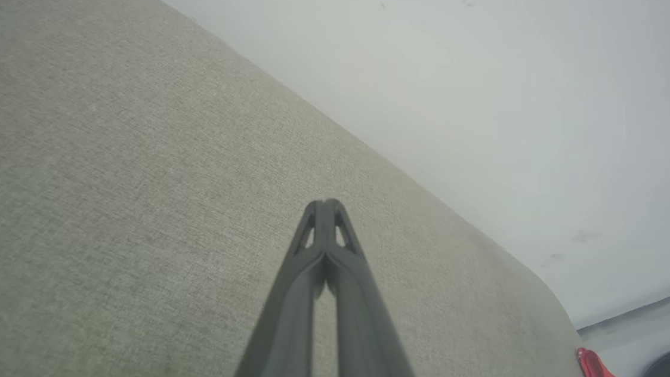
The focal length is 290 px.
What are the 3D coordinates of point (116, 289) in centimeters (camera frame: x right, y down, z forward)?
(-11.5, 5.3, 15.2)

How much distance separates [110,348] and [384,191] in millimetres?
319

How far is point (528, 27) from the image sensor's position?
0.508 meters

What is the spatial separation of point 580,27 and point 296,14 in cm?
51.4

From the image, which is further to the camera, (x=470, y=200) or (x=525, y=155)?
(x=470, y=200)

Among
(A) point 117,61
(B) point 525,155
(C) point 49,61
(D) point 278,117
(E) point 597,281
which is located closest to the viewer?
(C) point 49,61

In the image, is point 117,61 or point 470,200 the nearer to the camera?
point 117,61

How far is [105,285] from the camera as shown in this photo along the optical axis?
0.149 meters

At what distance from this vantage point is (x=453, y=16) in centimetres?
50.9

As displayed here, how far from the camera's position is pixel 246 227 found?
221 millimetres

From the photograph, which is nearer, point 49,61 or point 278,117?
point 49,61

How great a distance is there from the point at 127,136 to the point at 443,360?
1.052 feet

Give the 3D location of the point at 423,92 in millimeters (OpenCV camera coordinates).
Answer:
(182, -198, 596)

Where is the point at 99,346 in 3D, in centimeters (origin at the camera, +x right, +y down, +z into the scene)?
(-11.2, 7.5, 13.5)

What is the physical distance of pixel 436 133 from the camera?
2.126 feet

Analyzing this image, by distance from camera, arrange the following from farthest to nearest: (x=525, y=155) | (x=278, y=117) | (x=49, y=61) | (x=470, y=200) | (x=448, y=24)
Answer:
1. (x=470, y=200)
2. (x=525, y=155)
3. (x=448, y=24)
4. (x=278, y=117)
5. (x=49, y=61)

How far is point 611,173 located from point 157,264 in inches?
36.08

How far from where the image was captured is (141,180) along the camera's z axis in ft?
0.635

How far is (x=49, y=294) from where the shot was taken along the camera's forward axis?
0.439ft

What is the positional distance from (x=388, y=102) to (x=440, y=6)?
0.194m

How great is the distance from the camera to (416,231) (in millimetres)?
378

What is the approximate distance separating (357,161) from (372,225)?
116 mm

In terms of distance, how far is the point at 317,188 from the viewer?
304mm
